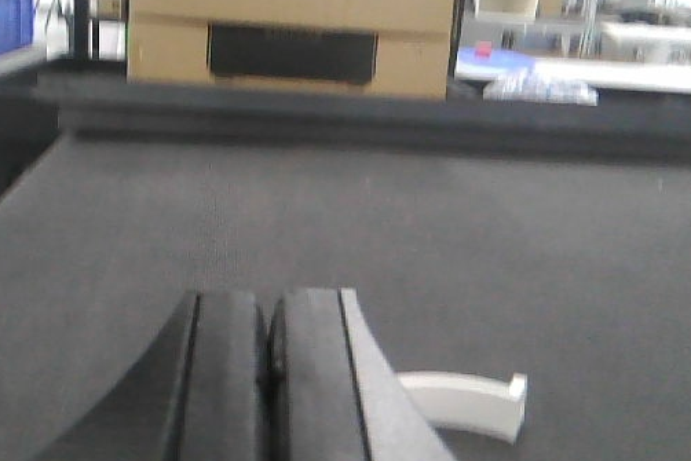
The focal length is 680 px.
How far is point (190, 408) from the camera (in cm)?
8.4
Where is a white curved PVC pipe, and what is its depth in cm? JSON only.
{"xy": [465, 402], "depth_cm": 38.7}
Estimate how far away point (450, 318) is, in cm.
51.2
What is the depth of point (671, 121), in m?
0.97
